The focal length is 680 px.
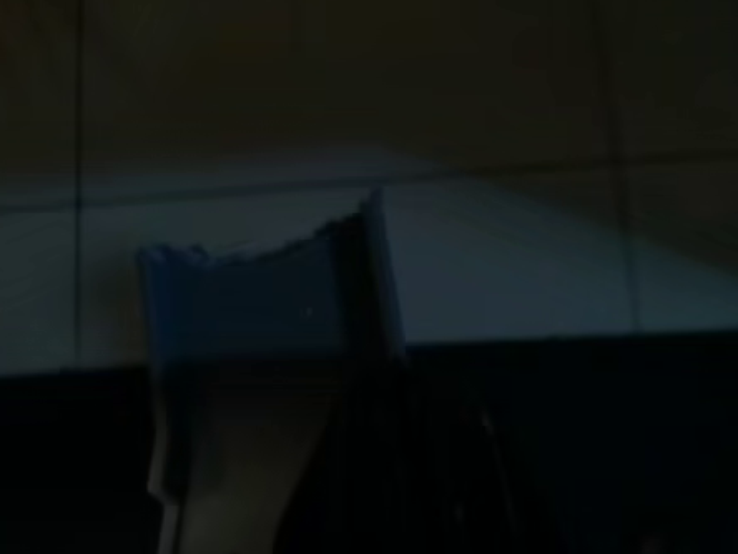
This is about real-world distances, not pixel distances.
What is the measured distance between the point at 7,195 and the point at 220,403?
72.4 cm

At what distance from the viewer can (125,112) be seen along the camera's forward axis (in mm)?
750

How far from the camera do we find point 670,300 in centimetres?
66.6

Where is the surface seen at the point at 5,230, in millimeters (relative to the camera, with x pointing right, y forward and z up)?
(-409, 729, 53)

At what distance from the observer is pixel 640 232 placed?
0.68 meters

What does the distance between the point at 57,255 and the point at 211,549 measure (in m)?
0.68

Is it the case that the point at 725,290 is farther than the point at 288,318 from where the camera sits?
Yes

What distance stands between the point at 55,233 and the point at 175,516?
674 millimetres

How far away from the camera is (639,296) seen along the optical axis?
26.22 inches

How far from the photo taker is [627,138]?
703mm

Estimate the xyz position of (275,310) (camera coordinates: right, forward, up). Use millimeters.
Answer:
(-18, 129, -6)

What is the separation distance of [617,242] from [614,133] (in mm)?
116

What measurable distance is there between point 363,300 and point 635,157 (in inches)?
25.10

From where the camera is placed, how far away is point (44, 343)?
686 mm

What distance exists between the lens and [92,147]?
29.26 inches

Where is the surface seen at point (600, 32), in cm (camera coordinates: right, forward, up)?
(25.1, 73.5, 26.5)

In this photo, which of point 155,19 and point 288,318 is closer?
point 288,318

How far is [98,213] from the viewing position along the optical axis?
2.369ft

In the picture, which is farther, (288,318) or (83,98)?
(83,98)

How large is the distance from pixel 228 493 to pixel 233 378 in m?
0.02

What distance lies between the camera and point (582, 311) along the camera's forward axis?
66.4 centimetres
